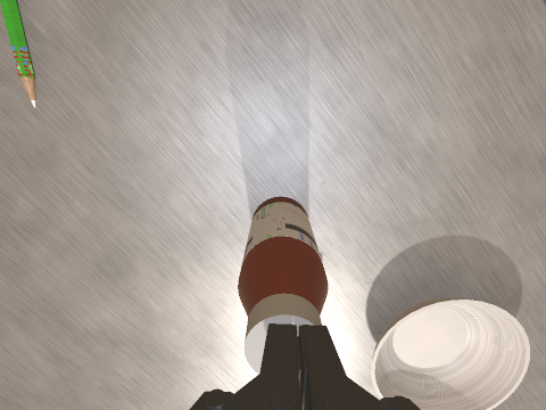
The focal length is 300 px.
Q1. Tell which is farther away: the bowl @ (451, 355) or the bottle @ (280, 273).
A) the bottle B) the bowl
A1. B

Q2. Which is further into the scene, the spot at (129, 295) or the spot at (250, 31)?
A) the spot at (129, 295) B) the spot at (250, 31)
A2. A

Q3. what is distance of the spot at (504, 170) to the camera
A) 423 mm B) 219 mm
A3. B

Q4. Is it more than 540 mm from the camera to the spot at (355, 179)?
A) No B) Yes
A4. A

Q5. Let me know whether the spot at (448, 93) is farther from the camera than 260 mm.
A) No B) Yes
A5. A

Q6. distance from the bowl @ (451, 355) to the bottle @ (280, 273)?
A) 230 mm B) 397 mm C) 134 mm
A6. A

